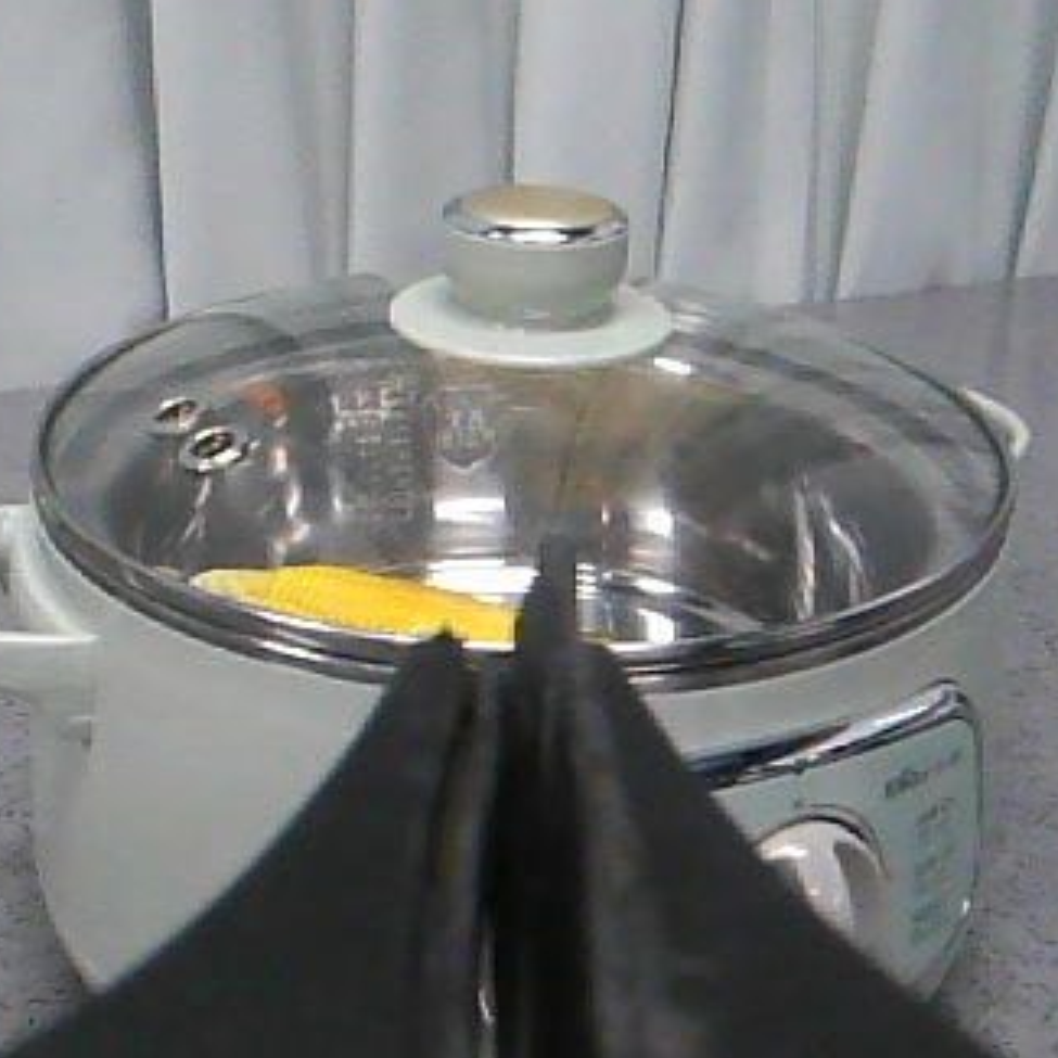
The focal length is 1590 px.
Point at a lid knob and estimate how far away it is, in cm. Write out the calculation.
Location: (535, 255)
Opposite edges: (447, 257), (626, 257)
Span in the image = 626 - 447 = 179 px
Physical span ≈ 4.3 cm
Distance from the camera = focal length · physical span / span in the image = 1590 · 4.3 / 179 = 38.2 cm
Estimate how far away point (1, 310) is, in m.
0.77
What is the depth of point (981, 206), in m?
1.00
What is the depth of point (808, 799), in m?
0.32
